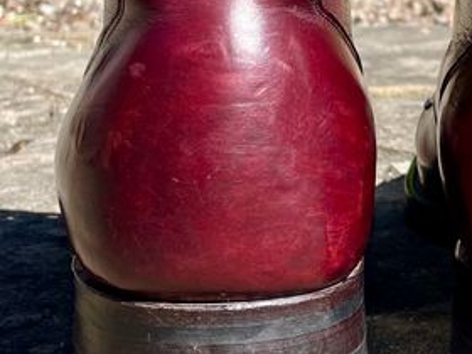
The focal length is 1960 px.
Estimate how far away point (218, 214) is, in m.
0.475
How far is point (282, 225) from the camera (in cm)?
47.9
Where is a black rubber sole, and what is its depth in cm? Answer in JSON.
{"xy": [221, 348], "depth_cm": 47.6}
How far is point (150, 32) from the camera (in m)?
0.486
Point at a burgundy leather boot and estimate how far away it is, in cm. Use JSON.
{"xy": [219, 73], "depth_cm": 47.9}
